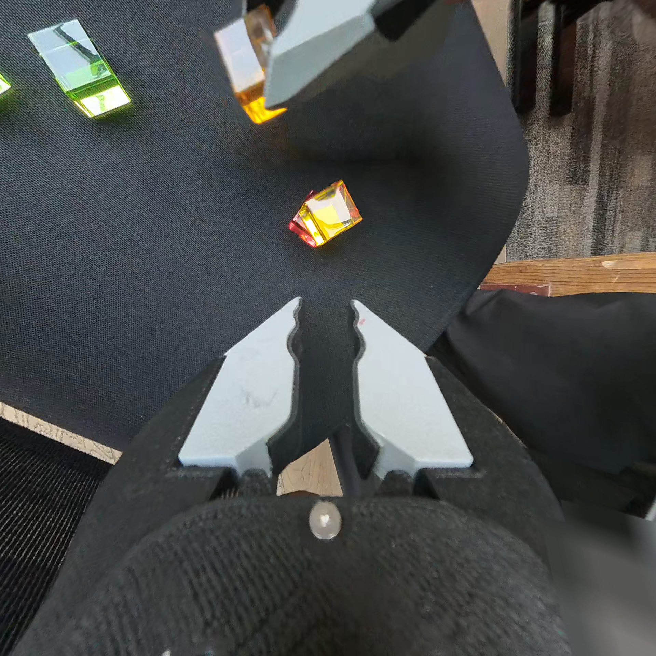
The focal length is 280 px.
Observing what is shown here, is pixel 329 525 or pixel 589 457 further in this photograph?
pixel 589 457

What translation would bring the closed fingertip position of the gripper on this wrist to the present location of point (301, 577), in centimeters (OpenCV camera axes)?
(-0.4, 5.4, -10.9)

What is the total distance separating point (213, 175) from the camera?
17.6 cm

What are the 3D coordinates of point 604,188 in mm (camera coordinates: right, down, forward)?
(1082, -547, 1076)

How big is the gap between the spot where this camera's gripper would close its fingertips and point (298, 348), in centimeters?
5.1

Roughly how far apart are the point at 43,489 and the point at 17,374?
80mm

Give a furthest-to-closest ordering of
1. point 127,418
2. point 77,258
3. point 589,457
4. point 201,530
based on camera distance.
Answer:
point 589,457
point 127,418
point 77,258
point 201,530

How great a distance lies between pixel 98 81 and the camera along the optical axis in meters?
0.133

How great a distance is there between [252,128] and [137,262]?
113 mm

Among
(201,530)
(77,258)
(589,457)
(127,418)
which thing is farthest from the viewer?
(589,457)

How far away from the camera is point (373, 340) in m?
0.102

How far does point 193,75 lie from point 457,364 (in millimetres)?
399

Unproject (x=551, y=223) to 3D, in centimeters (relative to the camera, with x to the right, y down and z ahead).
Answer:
(79.9, -37.2, 98.4)

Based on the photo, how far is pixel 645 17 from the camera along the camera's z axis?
1.014m

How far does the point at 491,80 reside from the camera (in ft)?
0.740

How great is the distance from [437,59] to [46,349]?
1.103 feet

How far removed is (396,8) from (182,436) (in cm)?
12.7

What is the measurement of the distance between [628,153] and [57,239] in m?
1.776

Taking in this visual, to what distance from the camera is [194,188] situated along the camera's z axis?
0.574 ft

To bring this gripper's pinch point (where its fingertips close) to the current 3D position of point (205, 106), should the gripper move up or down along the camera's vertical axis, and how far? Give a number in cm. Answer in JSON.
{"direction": "up", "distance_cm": 12.0}

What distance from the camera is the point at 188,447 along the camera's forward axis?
0.066 meters

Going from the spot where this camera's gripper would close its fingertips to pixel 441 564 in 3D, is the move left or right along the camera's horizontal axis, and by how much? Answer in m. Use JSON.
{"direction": "right", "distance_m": 0.019}

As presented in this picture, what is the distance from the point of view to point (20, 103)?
143 millimetres

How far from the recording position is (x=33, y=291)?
162 mm

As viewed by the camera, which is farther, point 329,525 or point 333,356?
point 333,356

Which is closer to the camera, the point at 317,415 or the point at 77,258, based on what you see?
the point at 77,258

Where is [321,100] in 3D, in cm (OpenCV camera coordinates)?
(-0.4, -15.4, 18.7)
